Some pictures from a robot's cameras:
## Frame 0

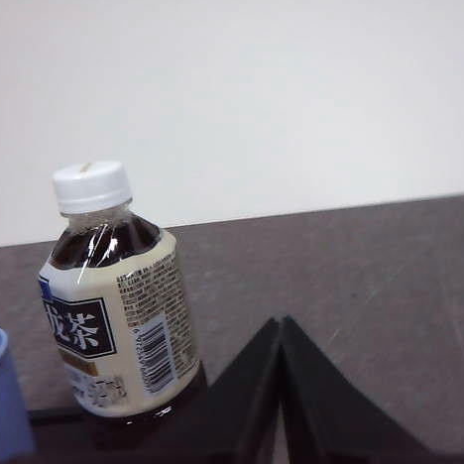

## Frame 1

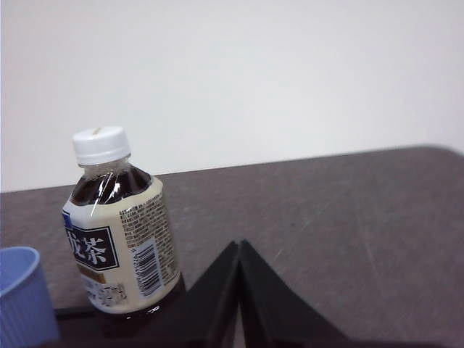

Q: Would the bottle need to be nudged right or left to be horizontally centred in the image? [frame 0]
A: right
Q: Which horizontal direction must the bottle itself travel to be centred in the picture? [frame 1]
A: right
